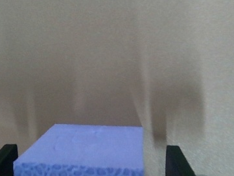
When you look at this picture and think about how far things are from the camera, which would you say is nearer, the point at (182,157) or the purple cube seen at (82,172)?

purple cube seen at (82,172)

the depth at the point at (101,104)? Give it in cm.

17.0

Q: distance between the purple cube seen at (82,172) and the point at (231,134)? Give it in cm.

10.2

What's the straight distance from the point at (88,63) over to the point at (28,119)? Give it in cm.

5.9

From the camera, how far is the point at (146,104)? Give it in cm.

16.7

